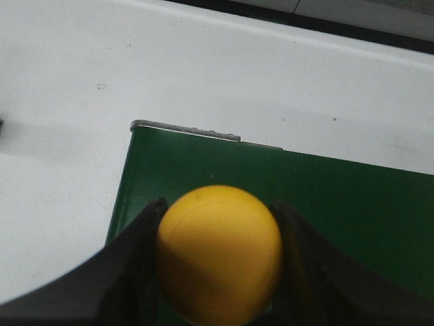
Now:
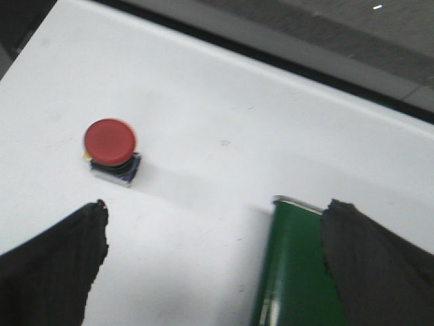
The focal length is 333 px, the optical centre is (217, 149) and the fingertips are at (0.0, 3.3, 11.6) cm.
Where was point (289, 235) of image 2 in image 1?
[145, 157]
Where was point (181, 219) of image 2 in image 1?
[54, 174]
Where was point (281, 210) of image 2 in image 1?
[137, 135]
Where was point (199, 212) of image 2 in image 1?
[75, 164]
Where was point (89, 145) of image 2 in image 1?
out of view
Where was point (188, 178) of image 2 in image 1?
[61, 130]
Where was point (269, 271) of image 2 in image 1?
[123, 194]
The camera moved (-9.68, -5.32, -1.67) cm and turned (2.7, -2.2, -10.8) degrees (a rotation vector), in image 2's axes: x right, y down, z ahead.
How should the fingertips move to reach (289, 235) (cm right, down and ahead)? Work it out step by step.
In image 1: (145, 157)
Lens distortion: small
With the camera's turn undone = (145, 157) rotated by (-2.7, 2.2, 10.8) degrees = (156, 160)
Parallax in x = 156 - 289 = -133 px
Pixels from centre = 156 - 217 = -61 px
Depth = (focal length * move right - pixels from centre * move ahead) / parallax = (333 * (-9.68) - (-61) * (-1.67)) / (-133) = (-3223.44 - 101.87) / (-133) = -3325.31 / (-133) = 25.0 cm
Right of the camera = (x - centre x) * depth / focal length = (289 - 217) * 25.0 / 333 = 5.4 cm
Down from the camera = (y - centre y) * depth / focal length = (235 - 149) * 25.0 / 333 = 6.5 cm
Offset = (right, down, depth) - fingertips = (5.4, 6.5, 25.0) - (0.0, 3.3, 11.6) = (5.4, 3.2, 13.4) cm
Between the fingers? no
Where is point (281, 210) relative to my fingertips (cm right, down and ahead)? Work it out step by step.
In image 1: (137, 135)
Lens distortion: small
With the camera's turn undone = (137, 135) rotated by (-2.7, 2.2, 10.8) degrees = (153, 137)
Parallax in x = 153 - 281 = -128 px
Pixels from centre = 153 - 217 = -64 px
Depth = (focal length * move right - pixels from centre * move ahead) / parallax = (333 * (-9.68) - (-64) * (-1.67)) / (-128) = (-3223.44 - 106.88) / (-128) = -3330.32 / (-128) = 26.0 cm
Right of the camera = (x - centre x) * depth / focal length = (281 - 217) * 26.0 / 333 = 5.0 cm
Down from the camera = (y - centre y) * depth / focal length = (210 - 149) * 26.0 / 333 = 4.8 cm
Offset = (right, down, depth) - fingertips = (5.0, 4.8, 26.0) - (0.0, 3.3, 11.6) = (5.0, 1.5, 14.4) cm
Between the fingers? no
